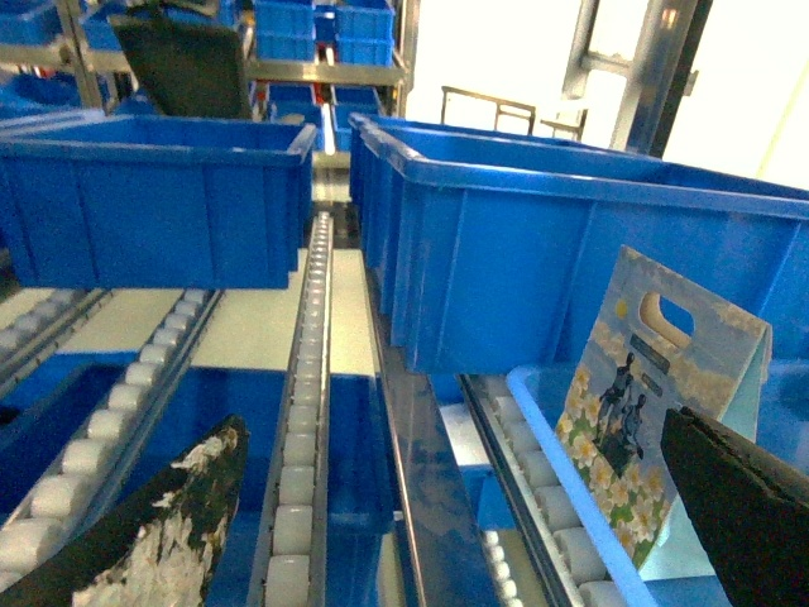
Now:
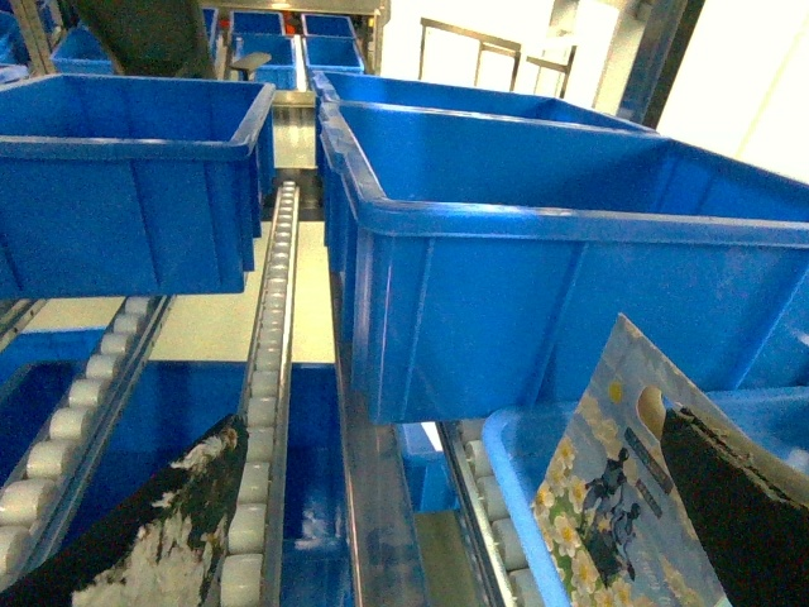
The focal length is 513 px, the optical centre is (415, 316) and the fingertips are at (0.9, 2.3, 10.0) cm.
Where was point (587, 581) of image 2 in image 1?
[603, 480]
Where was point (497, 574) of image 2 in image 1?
[524, 492]
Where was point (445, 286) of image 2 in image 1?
[476, 235]
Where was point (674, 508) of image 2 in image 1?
[671, 383]
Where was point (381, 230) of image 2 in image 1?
[424, 181]
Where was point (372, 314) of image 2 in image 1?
[412, 265]
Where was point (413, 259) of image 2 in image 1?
[450, 210]
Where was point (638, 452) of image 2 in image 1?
[642, 350]
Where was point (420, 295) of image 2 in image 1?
[455, 241]
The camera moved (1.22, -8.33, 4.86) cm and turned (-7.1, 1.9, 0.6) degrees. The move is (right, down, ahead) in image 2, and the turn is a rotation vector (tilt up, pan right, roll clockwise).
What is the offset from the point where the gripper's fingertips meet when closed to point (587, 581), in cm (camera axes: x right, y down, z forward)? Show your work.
Match in image 1: (603, 480)
Lens distortion: small
With the camera's turn undone = (603, 480) rotated by (7.1, -1.9, -0.6) degrees = (580, 409)
Shift in y = 409 - 581 = -172 px
Pixels from centre = 409 - 316 = 93 px
Depth = (focal length * move down - pixels from centre * move ahead) / shift = (513 * (-8.33) - 93 * 4.86) / (-172) = (-4273.29 - 451.98) / (-172) = -4725.27 / (-172) = 27.5 cm
Right of the camera = (x - centre x) * depth / focal length = (587 - 415) * 27.5 / 513 = 9.2 cm
Down from the camera = (y - centre y) * depth / focal length = (581 - 316) * 27.5 / 513 = 14.2 cm
Offset = (right, down, depth) - fingertips = (9.2, 14.2, 27.5) - (0.9, 2.3, 10.0) = (8.3, 11.9, 17.5) cm
Would the fingertips close on that exact spot? no
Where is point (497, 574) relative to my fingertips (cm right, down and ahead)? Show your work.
Match in image 1: (524, 492)
Lens distortion: small
With the camera's turn undone = (524, 492) rotated by (7.1, -1.9, -0.6) degrees = (504, 422)
Shift in y = 422 - 574 = -152 px
Pixels from centre = 422 - 316 = 106 px
Depth = (focal length * move down - pixels from centre * move ahead) / shift = (513 * (-8.33) - 106 * 4.86) / (-152) = (-4273.29 - 515.16) / (-152) = -4788.45 / (-152) = 31.5 cm
Right of the camera ~ 5.1 cm
Down from the camera ~ 16.1 cm
Offset = (right, down, depth) - fingertips = (5.1, 16.1, 31.5) - (0.9, 2.3, 10.0) = (4.2, 13.8, 21.5) cm
Would the fingertips close on that exact spot? no
